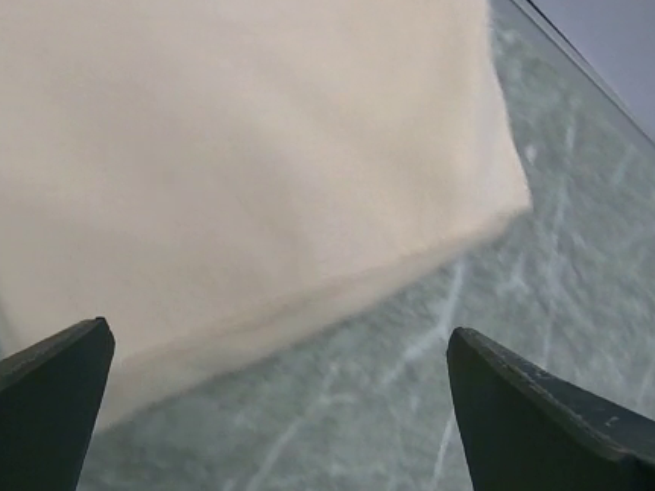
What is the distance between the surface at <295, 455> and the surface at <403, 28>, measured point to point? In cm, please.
I'd say 25.2 centimeters.
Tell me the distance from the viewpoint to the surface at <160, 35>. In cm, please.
Depth: 25.9 centimeters.
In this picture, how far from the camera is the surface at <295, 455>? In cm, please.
Close to 35.7 centimeters.
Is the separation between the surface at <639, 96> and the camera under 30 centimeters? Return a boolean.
False
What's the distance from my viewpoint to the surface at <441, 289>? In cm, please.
Roughly 43.5 centimeters.
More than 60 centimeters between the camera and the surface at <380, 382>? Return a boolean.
False
